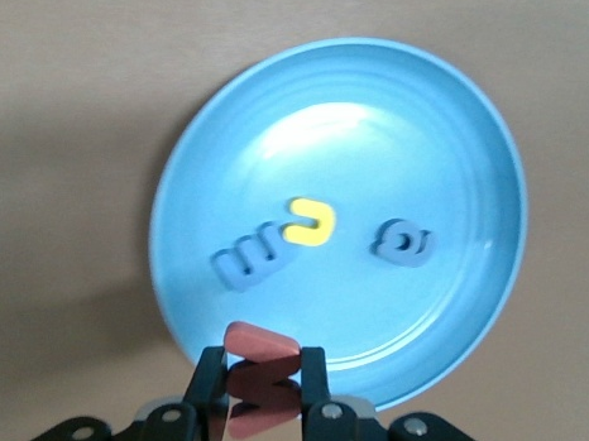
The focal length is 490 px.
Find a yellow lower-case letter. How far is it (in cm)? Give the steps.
Pixel: (326, 223)
Edges: (305, 245), (315, 200)
Apparent span = sqrt((315 - 305)**2 + (245 - 200)**2) = 46 px
Real span ~ 2.3 cm
Distance = focal length * real span / apparent span = 490 * 2.3 / 46 = 24.5 cm
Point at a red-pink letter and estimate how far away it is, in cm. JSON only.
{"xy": [263, 350], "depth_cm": 14.4}
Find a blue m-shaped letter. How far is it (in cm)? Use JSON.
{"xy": [247, 255], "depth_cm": 24.5}
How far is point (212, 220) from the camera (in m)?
0.240
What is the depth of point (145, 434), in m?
0.109
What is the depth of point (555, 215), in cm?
30.0
